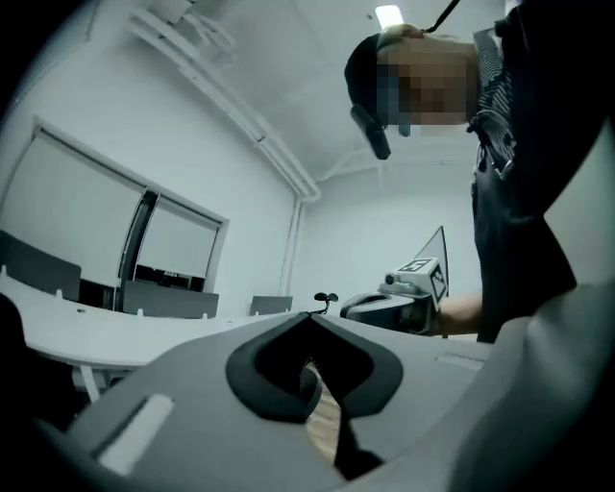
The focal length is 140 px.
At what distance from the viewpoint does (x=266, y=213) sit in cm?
207.3

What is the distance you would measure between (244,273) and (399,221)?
2418mm

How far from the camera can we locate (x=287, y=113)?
1817mm

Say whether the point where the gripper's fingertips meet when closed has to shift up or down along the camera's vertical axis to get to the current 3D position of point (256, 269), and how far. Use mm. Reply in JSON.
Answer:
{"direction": "down", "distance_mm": 298}

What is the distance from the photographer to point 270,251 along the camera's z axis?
2.117m

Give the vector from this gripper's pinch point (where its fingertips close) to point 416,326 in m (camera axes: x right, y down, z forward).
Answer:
(0.158, 0.074, 0.063)

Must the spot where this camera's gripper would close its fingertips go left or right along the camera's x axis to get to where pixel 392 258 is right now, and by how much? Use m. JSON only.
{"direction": "right", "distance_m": 1.275}

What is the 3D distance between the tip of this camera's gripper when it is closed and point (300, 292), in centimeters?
243.6

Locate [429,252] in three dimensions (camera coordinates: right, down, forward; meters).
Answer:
(1.141, 0.086, 1.135)

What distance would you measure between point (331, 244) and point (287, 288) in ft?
3.439

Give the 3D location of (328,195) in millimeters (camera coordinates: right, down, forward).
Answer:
(412, -963, 2835)

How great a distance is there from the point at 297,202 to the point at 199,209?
1.752 metres

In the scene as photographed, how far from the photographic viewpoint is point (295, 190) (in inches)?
101.07

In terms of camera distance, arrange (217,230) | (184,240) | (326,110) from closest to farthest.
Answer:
(184,240) → (217,230) → (326,110)

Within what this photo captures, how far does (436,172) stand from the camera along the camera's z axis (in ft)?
6.734

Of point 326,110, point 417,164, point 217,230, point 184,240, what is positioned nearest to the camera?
point 184,240

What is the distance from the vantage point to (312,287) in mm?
2355

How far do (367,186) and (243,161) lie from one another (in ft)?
7.118

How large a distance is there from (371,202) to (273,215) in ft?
5.618

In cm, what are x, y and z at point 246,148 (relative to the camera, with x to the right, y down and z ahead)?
(-85.0, -131.9, 172.4)

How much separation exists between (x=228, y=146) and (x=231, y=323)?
201.9 centimetres

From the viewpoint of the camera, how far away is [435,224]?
6.092 ft

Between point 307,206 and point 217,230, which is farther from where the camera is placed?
point 307,206

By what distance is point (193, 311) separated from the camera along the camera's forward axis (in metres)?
1.033

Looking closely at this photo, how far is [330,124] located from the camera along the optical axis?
197.9 centimetres

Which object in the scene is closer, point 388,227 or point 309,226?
point 388,227
